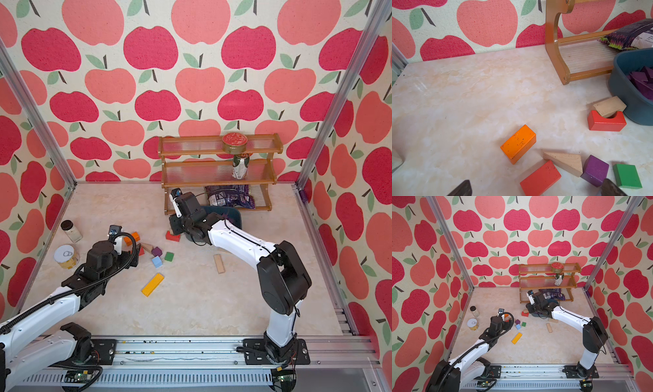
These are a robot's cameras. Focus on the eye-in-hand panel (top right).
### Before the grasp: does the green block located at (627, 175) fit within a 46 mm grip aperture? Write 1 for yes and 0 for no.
1

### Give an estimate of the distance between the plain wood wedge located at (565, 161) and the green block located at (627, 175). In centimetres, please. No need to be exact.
10

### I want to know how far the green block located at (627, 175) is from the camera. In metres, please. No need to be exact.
0.20

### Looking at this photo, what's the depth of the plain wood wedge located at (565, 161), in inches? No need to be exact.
8

